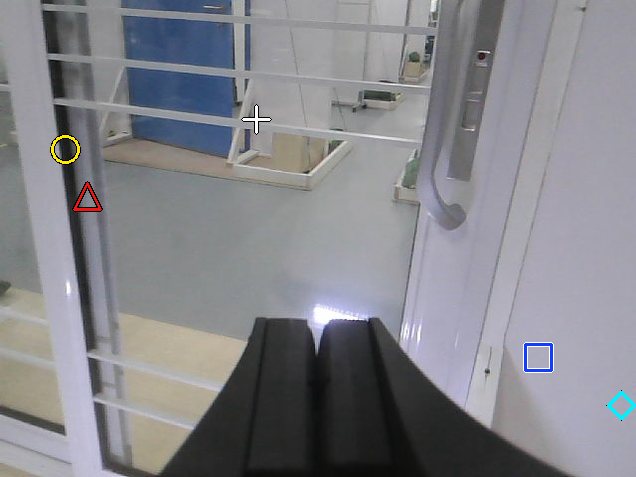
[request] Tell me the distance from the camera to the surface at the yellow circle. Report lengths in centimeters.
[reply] 75.8 cm
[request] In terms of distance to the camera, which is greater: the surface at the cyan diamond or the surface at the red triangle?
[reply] the surface at the red triangle
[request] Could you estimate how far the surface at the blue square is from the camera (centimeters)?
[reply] 64.0 cm
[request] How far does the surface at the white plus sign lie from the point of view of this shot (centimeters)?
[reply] 66.8 cm
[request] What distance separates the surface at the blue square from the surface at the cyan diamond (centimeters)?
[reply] 12.1 cm
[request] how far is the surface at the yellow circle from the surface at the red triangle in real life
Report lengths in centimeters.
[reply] 7.7 cm
